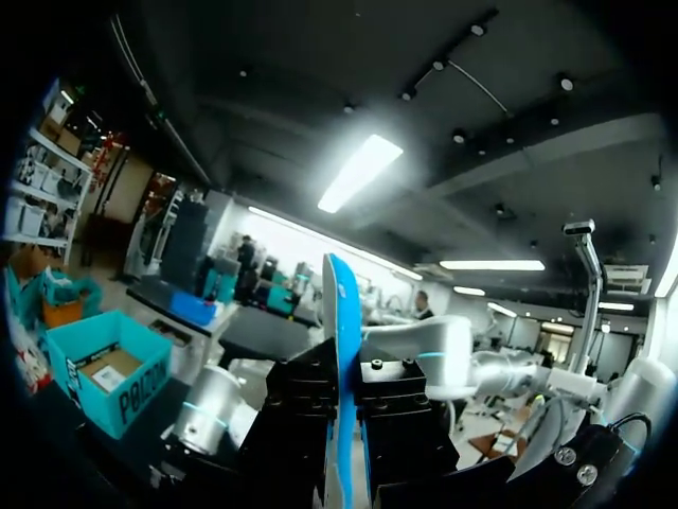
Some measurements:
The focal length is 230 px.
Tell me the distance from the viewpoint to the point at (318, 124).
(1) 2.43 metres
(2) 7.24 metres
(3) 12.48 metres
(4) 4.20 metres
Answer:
(1) 2.43 metres
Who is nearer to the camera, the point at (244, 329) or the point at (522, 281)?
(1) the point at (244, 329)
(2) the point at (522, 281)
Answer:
(1) the point at (244, 329)
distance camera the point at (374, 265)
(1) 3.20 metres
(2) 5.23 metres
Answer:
(2) 5.23 metres
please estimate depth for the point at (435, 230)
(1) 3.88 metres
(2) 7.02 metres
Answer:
(1) 3.88 metres
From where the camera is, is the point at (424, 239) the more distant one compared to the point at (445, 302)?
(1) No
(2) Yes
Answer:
(1) No
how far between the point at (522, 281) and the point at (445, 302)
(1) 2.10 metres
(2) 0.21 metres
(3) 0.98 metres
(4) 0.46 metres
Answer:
(1) 2.10 metres
